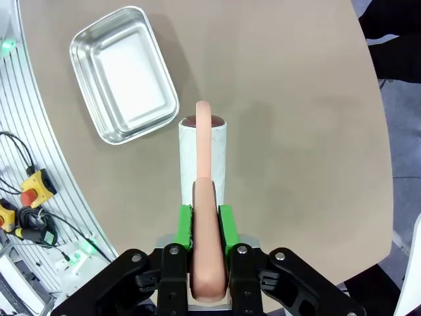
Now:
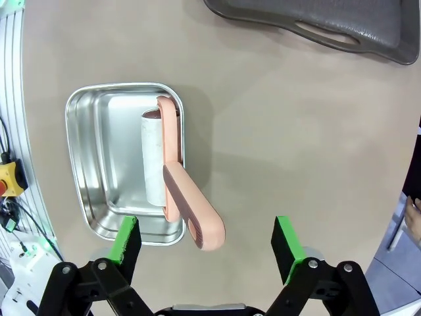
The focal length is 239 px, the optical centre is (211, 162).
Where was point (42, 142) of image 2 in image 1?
[57, 107]
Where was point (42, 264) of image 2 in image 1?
[87, 266]
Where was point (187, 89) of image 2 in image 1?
[149, 18]
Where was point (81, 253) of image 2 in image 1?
[110, 202]
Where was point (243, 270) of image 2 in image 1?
[259, 153]
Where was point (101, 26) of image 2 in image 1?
[81, 10]
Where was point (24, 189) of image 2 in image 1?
[53, 193]
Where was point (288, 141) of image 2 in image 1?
[233, 20]
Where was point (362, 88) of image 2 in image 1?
out of view
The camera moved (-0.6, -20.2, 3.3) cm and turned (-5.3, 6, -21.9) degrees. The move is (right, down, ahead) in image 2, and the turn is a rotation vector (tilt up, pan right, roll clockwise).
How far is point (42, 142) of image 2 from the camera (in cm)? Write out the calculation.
Same point in image 1: (57, 107)
Lens distortion: too large to triangulate
Estimated depth: about 28.2 cm
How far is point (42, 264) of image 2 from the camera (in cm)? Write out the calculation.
Same point in image 1: (87, 266)
Lens distortion: too large to triangulate
Estimated depth: about 50.1 cm
